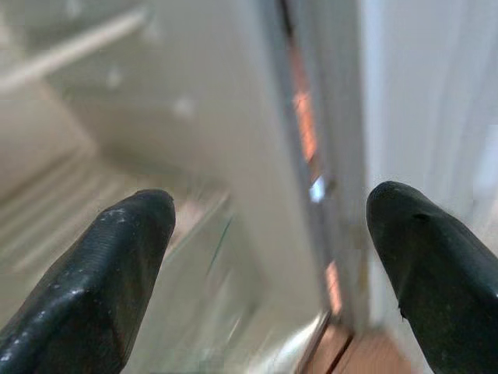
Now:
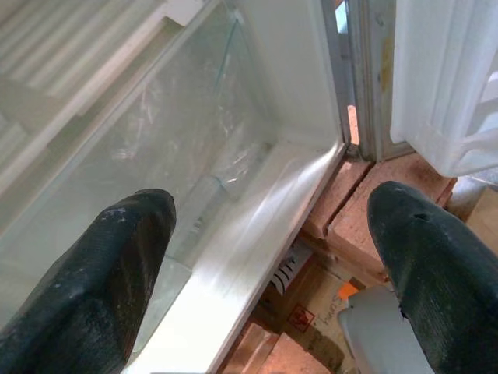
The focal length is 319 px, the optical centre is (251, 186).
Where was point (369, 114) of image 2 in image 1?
[345, 299]
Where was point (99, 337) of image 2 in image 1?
on the gripper
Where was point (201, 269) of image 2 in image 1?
out of view
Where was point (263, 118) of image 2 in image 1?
[249, 288]
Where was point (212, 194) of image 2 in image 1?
out of view
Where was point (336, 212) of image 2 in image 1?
out of view
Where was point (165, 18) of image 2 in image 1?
hidden
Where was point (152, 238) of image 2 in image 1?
on the gripper
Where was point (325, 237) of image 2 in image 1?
out of view
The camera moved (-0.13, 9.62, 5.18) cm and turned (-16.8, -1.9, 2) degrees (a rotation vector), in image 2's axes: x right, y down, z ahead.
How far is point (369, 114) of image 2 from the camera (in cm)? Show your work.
Same point in image 1: (345, 299)
Lens distortion: small
With the camera's turn undone = (345, 299) rotated by (16.8, 1.9, -2) degrees = (353, 198)
Disparity in y = 198 - 114 = 84 px
Pixels from centre = 198 - 186 = 12 px
Depth = (focal length * move down - pixels from centre * move ahead) / disparity = (319 * 9.62 - 12 * 5.18) / 84 = (3068.78 - 62.16) / 84 = 3006.62 / 84 = 35.8 cm
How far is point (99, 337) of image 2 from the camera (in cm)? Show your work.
Same point in image 1: it moves with the camera, so can't triangulate
Depth by eye ≈ 6.0 cm
